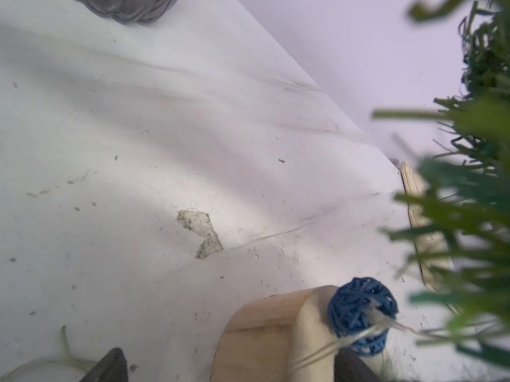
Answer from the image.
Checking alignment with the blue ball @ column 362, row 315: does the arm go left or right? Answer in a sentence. Relative to my fingers, the blue ball @ column 362, row 315 is on my right.
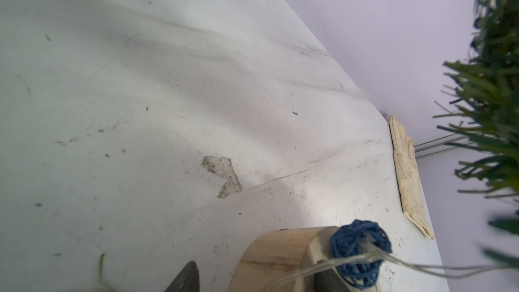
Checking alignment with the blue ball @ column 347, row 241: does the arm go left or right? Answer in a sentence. Relative to my fingers, the blue ball @ column 347, row 241 is on my right.
